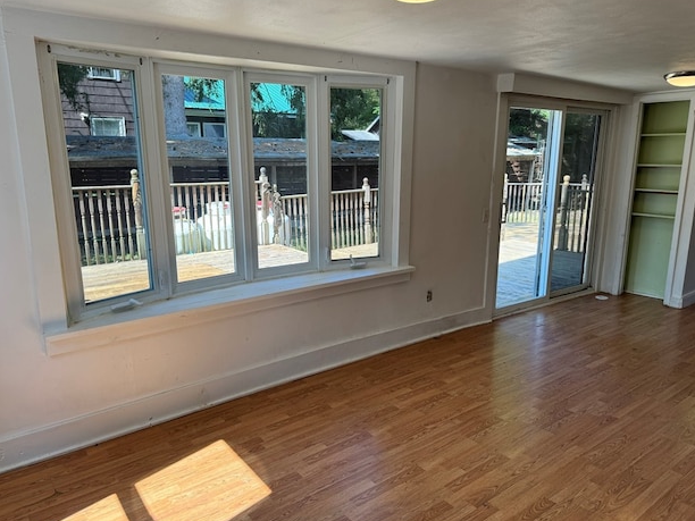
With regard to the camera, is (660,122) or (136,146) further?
(660,122)

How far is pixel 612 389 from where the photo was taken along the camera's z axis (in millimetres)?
3219

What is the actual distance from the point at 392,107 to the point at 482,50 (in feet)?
2.55

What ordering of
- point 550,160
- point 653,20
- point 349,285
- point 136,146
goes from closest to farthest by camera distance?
point 653,20
point 136,146
point 349,285
point 550,160

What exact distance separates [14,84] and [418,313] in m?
3.05

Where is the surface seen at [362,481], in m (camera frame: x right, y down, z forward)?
(0.07, 1.05, 2.31)

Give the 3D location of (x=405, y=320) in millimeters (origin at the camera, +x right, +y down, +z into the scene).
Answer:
(475, 490, 3954)

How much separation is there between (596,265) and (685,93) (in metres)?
1.90

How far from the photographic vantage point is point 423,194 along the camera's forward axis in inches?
150

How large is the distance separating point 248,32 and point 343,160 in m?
1.19

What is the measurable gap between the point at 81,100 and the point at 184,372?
5.25 feet

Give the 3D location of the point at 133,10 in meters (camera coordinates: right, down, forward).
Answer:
(-0.97, -1.13, 2.19)

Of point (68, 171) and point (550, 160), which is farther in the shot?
point (550, 160)

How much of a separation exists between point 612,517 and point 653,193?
4301 millimetres

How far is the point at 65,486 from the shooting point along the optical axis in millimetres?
2255

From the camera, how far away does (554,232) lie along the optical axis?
4.97 m

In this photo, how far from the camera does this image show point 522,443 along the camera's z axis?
2619 mm

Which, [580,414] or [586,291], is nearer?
[580,414]

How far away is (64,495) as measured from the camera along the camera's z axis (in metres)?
2.19

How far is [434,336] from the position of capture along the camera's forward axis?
414cm

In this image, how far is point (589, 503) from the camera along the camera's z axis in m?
2.16

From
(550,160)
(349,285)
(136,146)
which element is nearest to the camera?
(136,146)

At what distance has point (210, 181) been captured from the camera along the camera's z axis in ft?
10.0
